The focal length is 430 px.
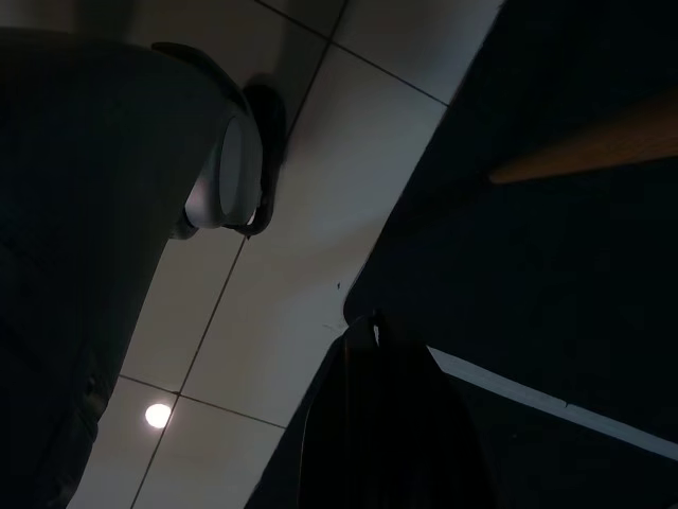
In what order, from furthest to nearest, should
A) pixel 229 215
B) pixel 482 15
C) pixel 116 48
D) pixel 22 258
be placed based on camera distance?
pixel 482 15
pixel 229 215
pixel 116 48
pixel 22 258

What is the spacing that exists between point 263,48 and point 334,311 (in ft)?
1.243

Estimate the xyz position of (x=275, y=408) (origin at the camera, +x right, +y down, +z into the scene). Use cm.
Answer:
(-10.1, 27.4, 71.3)

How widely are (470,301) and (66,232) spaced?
2.108 feet

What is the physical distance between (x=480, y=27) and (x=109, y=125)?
0.550 m

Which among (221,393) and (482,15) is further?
(221,393)

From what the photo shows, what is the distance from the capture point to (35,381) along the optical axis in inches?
3.40

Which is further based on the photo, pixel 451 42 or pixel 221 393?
pixel 221 393

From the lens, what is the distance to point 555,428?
0.785m

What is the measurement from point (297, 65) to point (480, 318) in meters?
0.467

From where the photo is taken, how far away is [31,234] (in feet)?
0.279

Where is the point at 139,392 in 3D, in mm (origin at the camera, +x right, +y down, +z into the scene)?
(-317, 237, 683)

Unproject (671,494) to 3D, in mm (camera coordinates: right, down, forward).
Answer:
(705, 525, 891)

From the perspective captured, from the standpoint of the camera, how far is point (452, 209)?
61.9 cm

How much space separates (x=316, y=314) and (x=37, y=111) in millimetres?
585

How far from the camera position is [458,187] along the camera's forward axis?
60.8 centimetres

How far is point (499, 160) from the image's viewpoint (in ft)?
1.965

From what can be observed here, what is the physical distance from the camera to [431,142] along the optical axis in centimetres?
58.6

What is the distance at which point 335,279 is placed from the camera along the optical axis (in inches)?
25.23

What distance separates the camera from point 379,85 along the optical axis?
557mm

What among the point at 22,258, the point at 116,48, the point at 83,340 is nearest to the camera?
the point at 22,258

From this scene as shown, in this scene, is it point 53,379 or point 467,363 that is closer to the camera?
point 53,379

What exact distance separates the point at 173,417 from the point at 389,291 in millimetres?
416
